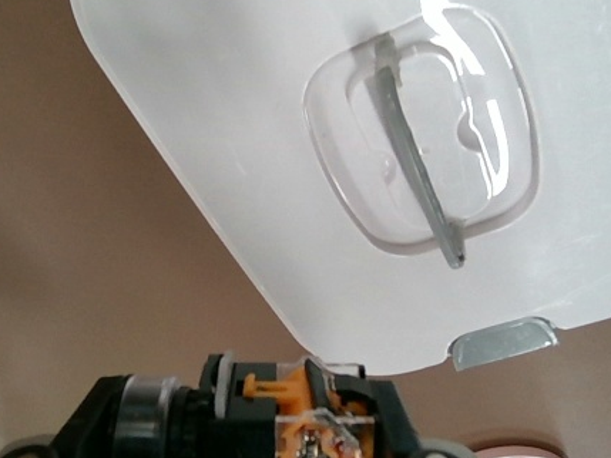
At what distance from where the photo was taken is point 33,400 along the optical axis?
0.66 metres

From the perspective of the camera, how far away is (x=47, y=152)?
1.438ft

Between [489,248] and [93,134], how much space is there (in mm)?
307

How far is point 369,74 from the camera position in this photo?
0.24m

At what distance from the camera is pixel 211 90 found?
0.24 meters

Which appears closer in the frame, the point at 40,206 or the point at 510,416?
the point at 40,206

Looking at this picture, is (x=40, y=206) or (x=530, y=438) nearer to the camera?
(x=40, y=206)

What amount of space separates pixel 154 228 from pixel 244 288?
0.347 ft

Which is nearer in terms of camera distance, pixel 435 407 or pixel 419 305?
pixel 419 305

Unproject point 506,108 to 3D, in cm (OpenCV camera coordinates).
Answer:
(9.1, -5.5, 25.1)

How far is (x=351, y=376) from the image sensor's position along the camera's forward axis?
15.0 cm

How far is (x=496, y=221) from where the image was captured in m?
0.29

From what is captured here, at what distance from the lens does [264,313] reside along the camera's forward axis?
1.834ft

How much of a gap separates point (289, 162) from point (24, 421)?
61.2 cm

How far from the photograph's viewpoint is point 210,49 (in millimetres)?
230

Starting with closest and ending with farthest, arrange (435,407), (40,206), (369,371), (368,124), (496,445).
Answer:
(368,124)
(369,371)
(40,206)
(435,407)
(496,445)

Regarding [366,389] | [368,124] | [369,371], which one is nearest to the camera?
[366,389]

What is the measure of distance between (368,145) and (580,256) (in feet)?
0.45

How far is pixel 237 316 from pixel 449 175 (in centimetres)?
33.9

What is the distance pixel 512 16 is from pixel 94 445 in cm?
21.4

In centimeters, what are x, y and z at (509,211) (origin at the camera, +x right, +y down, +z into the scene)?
(10.5, -0.9, 28.8)

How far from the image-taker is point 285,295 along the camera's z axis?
327 millimetres

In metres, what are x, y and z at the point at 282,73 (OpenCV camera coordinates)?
(-0.010, -0.068, 0.238)
